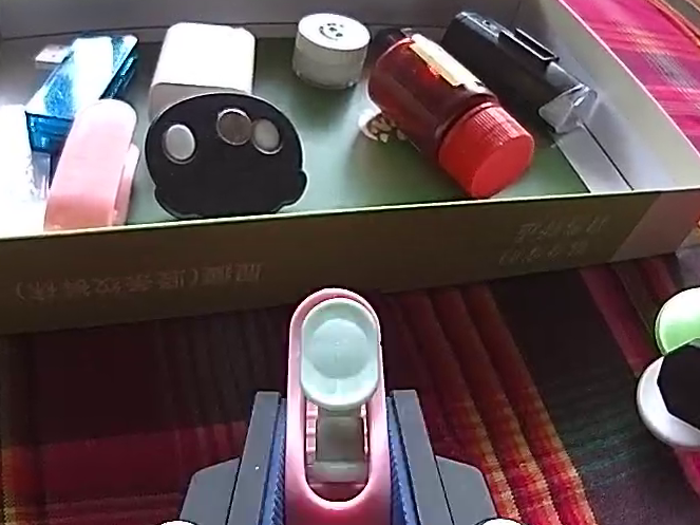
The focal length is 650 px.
- How long is the red-capped bottle in reality? In mm, please. Answer in JSON.
- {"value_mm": 62}
- Find the true width of the red-capped bottle. In mm, please. Answer in JSON.
- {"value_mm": 29}
- Can you tell me whether the green box seen at column 380, row 219 or the red-capped bottle is closer to the camera? Answer in JSON.
- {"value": "green box"}
- Need depth of the pink tape dispenser seen at column 333, row 405 from the camera. In mm, please. Answer in JSON.
- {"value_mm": 106}
